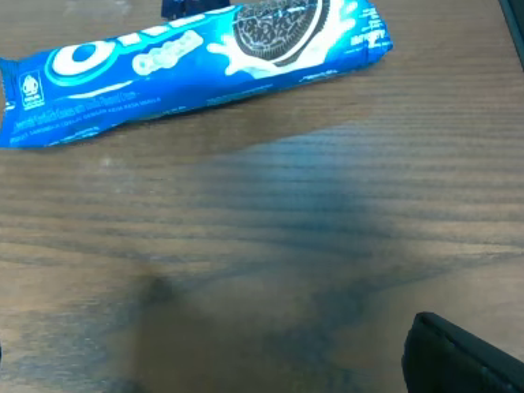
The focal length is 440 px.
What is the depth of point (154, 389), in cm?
16.6
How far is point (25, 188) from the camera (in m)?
0.211
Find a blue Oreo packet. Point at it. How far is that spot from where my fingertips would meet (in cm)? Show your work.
Where the fingertips would meet: pixel (192, 334), depth ≈ 9.5 cm
Blue Oreo packet: pixel (238, 52), depth ≈ 19.3 cm
Forward = object depth - fingertip depth = 19.3 - 9.5 = 9.8 cm
Right of the fingertips ≈ 1.9 cm
Down from the fingertips ≈ -8.8 cm
Straight-line distance = √(forward² + right² + down²) = √(9.8² + 1.9² + (-8.8)²) = 13.3 cm
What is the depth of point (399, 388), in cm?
16.0
